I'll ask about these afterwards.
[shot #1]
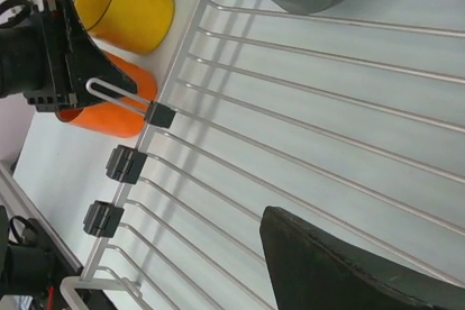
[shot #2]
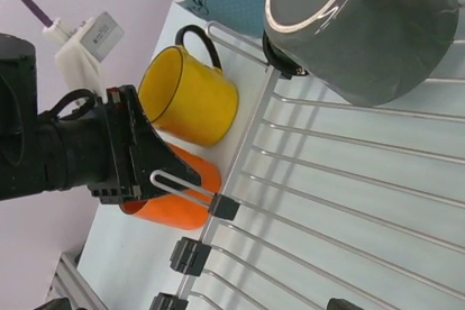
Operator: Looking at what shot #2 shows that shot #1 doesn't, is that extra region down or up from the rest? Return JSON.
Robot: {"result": "up"}
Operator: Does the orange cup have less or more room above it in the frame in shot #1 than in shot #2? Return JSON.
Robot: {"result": "less"}
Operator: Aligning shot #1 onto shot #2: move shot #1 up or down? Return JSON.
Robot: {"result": "down"}
